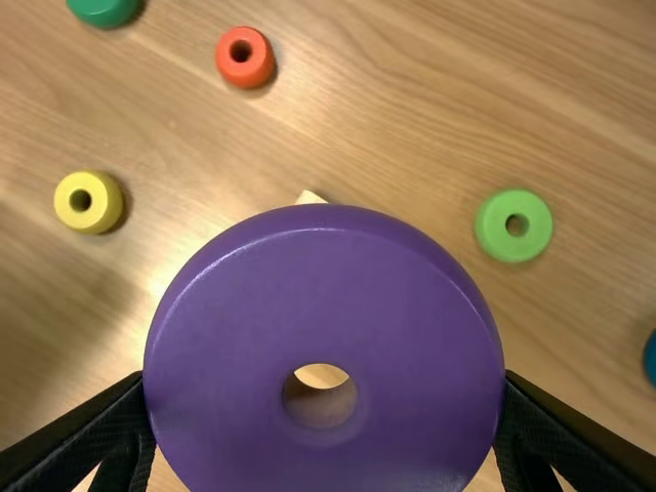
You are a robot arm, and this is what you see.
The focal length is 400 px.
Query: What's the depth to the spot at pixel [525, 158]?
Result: About 30 cm.
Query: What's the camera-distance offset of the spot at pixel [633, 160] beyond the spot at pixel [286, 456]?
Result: About 21 cm.
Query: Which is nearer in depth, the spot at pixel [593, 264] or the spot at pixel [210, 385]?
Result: The spot at pixel [210, 385].
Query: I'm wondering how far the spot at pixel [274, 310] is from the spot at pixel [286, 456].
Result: About 3 cm.
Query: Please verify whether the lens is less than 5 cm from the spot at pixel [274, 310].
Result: No.
